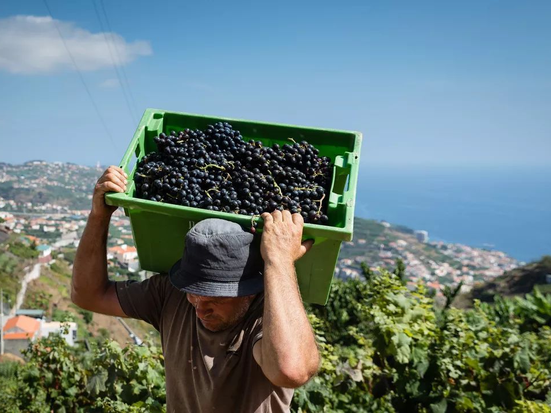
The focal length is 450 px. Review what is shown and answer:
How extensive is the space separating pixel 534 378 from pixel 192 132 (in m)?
3.19

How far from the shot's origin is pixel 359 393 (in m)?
3.36

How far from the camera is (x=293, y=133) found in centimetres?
233

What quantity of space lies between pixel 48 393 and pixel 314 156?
3.13 metres

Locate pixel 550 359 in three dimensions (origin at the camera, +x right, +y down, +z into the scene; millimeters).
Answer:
(2445, 1362, 4029)

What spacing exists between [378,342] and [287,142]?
1756 millimetres

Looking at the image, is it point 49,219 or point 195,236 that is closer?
point 195,236

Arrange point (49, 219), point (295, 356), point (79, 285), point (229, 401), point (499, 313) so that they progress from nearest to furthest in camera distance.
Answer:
point (295, 356) < point (229, 401) < point (79, 285) < point (499, 313) < point (49, 219)

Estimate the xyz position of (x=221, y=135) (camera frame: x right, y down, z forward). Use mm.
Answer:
(-251, -334, 2083)

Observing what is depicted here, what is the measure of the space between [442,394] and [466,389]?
0.34m

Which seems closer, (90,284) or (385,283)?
(90,284)

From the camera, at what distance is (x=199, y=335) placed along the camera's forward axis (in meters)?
1.81

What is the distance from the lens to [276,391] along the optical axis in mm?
1661

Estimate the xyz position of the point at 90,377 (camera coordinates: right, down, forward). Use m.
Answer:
(-1.37, 1.27, 3.29)

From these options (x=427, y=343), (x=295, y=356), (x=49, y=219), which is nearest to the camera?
(x=295, y=356)

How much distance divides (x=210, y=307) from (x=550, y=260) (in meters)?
29.5

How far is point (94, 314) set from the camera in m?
39.6

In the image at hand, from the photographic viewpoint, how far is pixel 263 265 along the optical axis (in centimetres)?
164

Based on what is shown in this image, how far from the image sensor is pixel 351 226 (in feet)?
5.33

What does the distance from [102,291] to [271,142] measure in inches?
43.8

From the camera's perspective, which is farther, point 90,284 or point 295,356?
point 90,284

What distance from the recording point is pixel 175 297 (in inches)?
79.5

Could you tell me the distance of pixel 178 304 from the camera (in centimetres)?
200
